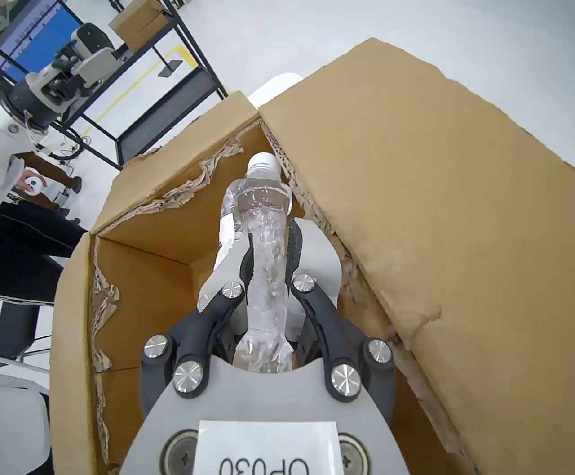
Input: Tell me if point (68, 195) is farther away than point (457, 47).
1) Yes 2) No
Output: 1
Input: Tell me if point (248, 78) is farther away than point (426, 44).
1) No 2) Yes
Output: 2
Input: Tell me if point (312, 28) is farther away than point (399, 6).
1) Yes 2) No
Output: 1
